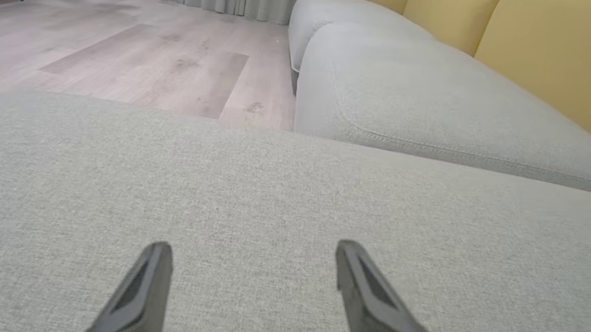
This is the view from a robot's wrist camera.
The depth of point (244,102) exceeds that of point (207,165) by 1.33 metres.
The distance of point (12,126) from point (72,20) is about 2.34 metres.
From the camera's viewpoint, the farther of point (229,218) and point (481,18) is point (481,18).
The distance from the camera to point (257,46) is 2.65 metres.
A string stretched from point (229,218) to point (207,165) would measure 0.08 metres.
Point (12,126) is at a depth of 0.35 metres.
Judging by eye, point (72,20) is 2.31 metres from the camera.
